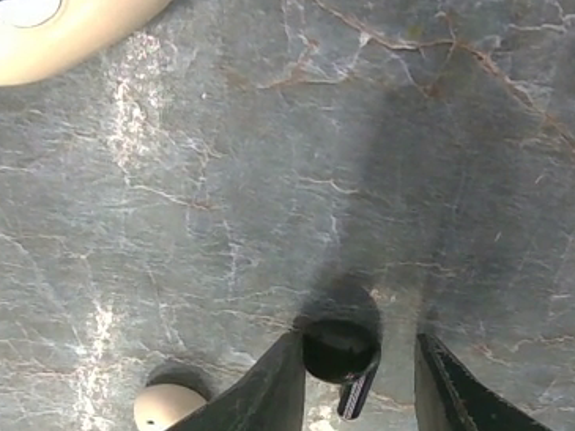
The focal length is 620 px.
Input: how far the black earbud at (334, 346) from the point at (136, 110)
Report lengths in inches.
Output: Around 2.7 in
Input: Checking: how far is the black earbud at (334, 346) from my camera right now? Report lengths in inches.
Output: Around 5.7 in
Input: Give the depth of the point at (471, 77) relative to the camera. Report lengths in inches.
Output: Around 4.6 in
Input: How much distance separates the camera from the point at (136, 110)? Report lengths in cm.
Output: Around 13.1 cm
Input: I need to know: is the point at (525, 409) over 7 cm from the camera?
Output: Yep
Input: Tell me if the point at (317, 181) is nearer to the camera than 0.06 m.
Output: Nope
